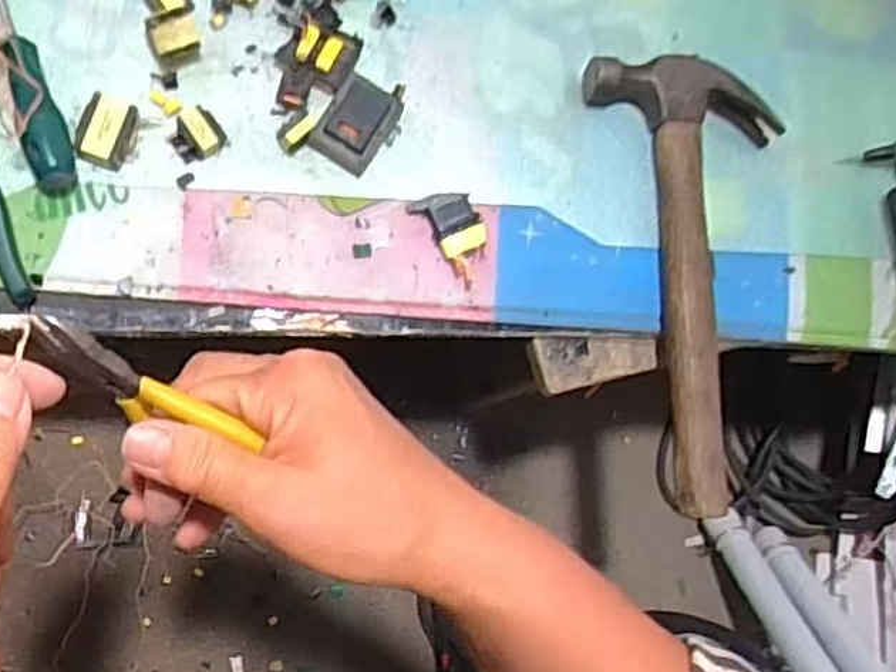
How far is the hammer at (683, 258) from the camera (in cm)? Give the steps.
Opposite edges: (616, 57), (718, 518)
True size parallel to the image plane ≈ 31.0 cm
Size in pixels = √((718 - 616)² + (518 - 57)²) = 472 px
Focal length ≈ 810 px
Depth = focal length · true size / size in pixels = 810 · 31.0 / 472 = 53.2 cm
